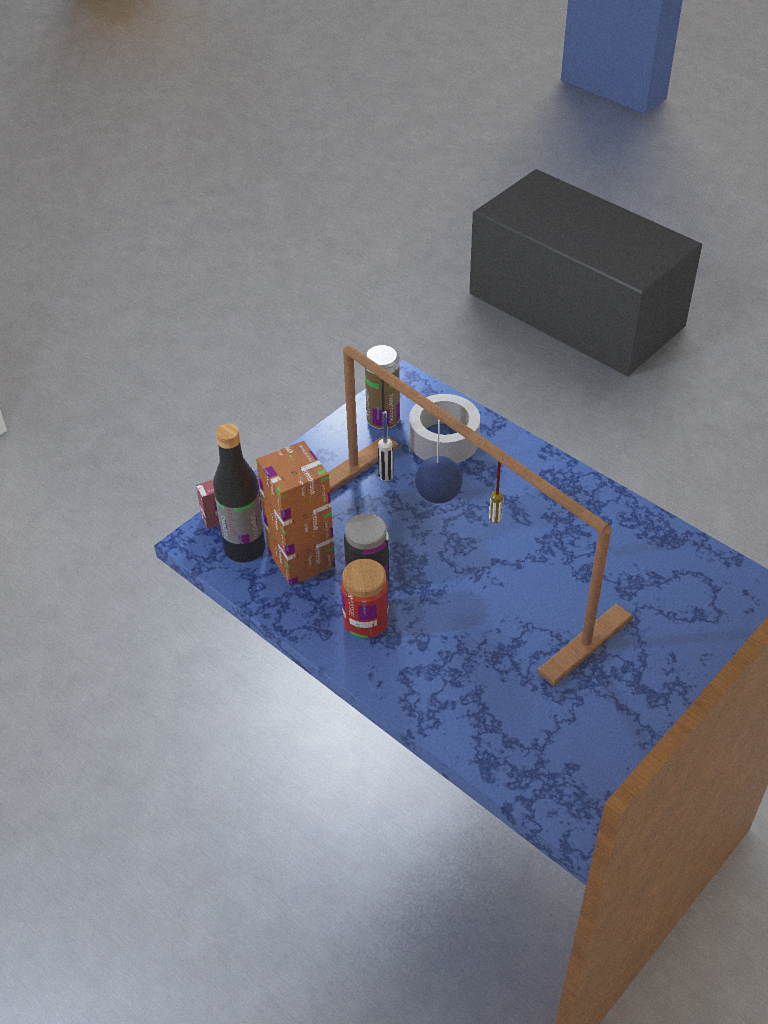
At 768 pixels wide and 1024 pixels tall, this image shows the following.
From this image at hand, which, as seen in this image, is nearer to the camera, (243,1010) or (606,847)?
(606,847)

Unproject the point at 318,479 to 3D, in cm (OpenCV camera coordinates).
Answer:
(-8.6, -4.3, 163.5)

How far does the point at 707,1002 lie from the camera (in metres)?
1.986

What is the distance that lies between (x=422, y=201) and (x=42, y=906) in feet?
7.207

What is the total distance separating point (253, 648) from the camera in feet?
8.111

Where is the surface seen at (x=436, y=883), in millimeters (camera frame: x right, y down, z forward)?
(90, 635, 2130)

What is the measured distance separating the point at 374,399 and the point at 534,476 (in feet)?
1.436

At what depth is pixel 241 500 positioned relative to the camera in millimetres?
1694

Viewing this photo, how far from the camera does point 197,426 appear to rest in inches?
114.48

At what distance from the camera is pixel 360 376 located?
3017mm

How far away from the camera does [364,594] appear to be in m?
1.620

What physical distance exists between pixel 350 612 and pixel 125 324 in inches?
68.57

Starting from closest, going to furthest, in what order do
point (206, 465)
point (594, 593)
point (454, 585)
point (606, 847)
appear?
point (606, 847)
point (594, 593)
point (454, 585)
point (206, 465)

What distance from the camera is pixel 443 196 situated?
3531 mm

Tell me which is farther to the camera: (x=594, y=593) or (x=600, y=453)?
(x=600, y=453)

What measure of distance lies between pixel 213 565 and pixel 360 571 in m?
0.259

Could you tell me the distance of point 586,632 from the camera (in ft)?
5.390
